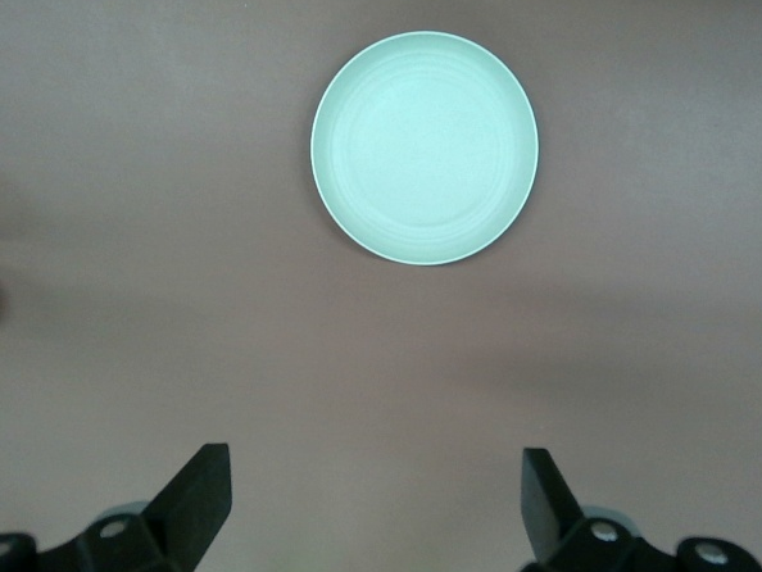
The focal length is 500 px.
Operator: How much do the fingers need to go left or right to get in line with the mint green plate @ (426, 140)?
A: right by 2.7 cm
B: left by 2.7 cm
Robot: A
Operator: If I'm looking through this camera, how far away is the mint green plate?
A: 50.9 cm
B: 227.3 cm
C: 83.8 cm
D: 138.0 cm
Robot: A
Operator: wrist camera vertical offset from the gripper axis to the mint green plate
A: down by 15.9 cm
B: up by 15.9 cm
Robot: B
